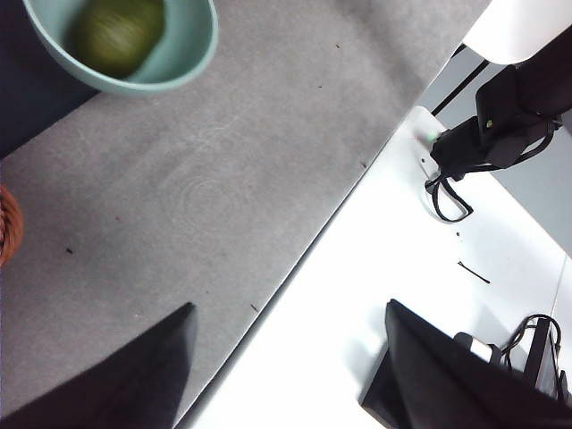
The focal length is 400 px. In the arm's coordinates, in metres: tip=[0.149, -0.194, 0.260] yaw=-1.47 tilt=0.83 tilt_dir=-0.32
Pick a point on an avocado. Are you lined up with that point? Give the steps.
Avocado: at (118, 33)
Where the gripper would land if lowered vertically: (172, 355)
Offset right in the picture ≈ -0.078 m
Offset up in the picture ≈ 0.232 m
Picture right, in the arm's axes = (cos(yaw), sin(yaw)) = (cos(-1.47), sin(-1.47)) = (0.101, -0.995)
Picture up, in the arm's axes = (-sin(yaw), cos(yaw)) = (0.995, 0.101)
Move = offset right × picture right + offset up × picture up = -0.078 × (0.101, -0.995) + 0.232 × (0.995, 0.101) = (0.223, 0.101) m
Target = tip + move = (0.149, -0.194) + (0.223, 0.101) = (0.372, -0.093) m
Length of the move = √(0.223² + 0.101²) = 0.245 m
Lined up (within 0.02 m)? 0.245 ≥ 0.02, so no
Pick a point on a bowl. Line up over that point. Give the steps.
Bowl: at (174, 57)
Where the gripper would land if lowered vertically: (172, 355)
Offset right in the picture ≈ -0.033 m
Offset up in the picture ≈ 0.245 m
Picture right, in the arm's axes = (cos(yaw), sin(yaw)) = (cos(-1.47), sin(-1.47)) = (0.101, -0.995)
Picture up, in the arm's axes = (-sin(yaw), cos(yaw)) = (0.995, 0.101)
Move = offset right × picture right + offset up × picture up = -0.033 × (0.101, -0.995) + 0.245 × (0.995, 0.101) = (0.240, 0.058) m
Target = tip + move = (0.149, -0.194) + (0.240, 0.058) = (0.389, -0.136) m
Length of the move = √(0.240² + 0.058²) = 0.247 m
Lined up to begin with (within 0.02 m)? 0.247 ≥ 0.02, so no
